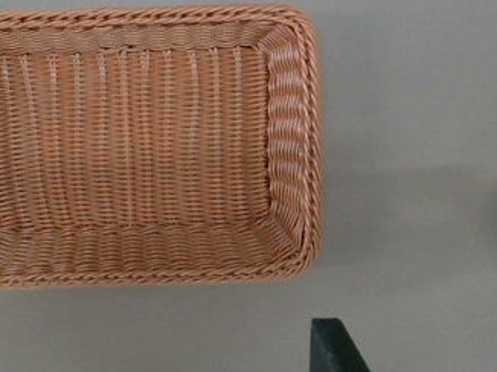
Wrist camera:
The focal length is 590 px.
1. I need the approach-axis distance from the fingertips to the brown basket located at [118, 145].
Roughly 39.9 cm.
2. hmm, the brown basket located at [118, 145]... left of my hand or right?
Left.
